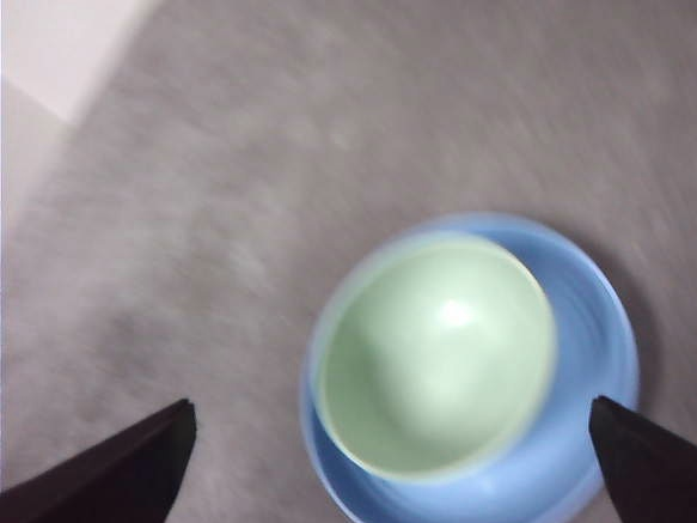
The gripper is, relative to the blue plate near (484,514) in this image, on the left.
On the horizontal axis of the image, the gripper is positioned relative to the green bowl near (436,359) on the left.
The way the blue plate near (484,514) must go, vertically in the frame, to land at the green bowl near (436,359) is up.
